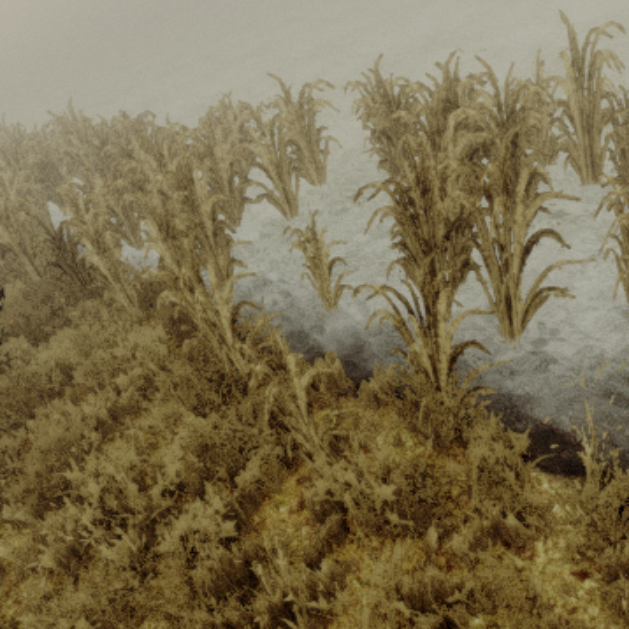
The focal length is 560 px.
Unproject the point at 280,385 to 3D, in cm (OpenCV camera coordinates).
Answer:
(-23, 44, 374)

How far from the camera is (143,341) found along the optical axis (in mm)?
5495

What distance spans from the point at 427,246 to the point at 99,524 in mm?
3449

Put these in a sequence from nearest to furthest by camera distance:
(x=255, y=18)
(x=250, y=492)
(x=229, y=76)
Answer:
(x=250, y=492)
(x=229, y=76)
(x=255, y=18)

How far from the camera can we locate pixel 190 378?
15.2 ft

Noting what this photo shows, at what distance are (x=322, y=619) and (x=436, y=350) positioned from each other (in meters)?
1.73

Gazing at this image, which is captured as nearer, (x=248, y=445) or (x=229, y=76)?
(x=248, y=445)

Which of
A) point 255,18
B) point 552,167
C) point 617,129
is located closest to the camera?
point 617,129

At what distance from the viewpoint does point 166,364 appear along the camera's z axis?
18.2ft

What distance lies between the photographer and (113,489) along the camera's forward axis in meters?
4.24

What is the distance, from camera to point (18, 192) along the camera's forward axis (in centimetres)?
953

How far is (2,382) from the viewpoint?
17.5 ft

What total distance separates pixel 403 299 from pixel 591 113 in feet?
12.7

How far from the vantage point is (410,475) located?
3.70 metres

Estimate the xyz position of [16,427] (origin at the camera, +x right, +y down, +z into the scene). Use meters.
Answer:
(-2.91, 1.07, 5.56)

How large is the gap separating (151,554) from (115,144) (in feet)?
20.4

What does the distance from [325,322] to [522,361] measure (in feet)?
6.53

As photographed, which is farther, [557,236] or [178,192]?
[178,192]

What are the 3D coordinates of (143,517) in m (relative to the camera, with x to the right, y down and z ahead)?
(-1.23, 1.41, 4.18)

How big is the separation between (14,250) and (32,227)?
1648mm

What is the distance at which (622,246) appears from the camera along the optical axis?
438 centimetres

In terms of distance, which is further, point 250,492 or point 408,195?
point 408,195

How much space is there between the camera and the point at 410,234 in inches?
190
